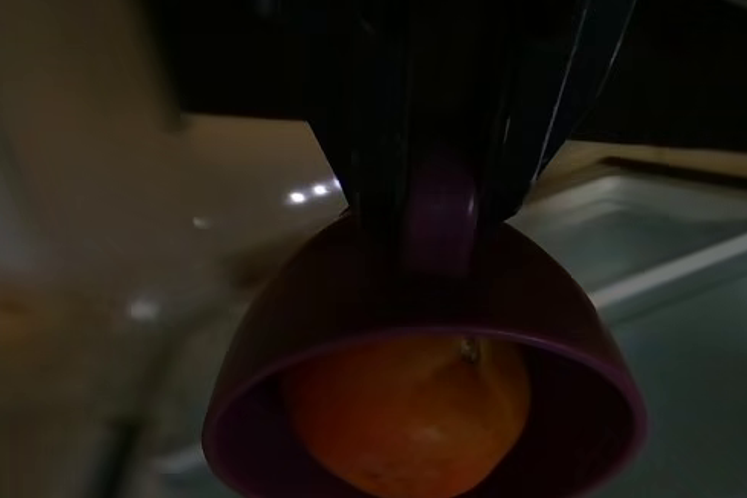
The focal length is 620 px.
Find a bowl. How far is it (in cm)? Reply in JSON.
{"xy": [422, 297], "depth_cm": 7.7}
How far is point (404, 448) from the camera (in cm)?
10.1
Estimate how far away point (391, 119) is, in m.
0.066
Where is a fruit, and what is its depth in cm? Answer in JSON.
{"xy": [405, 413], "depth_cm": 9.8}
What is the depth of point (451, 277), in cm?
8.0
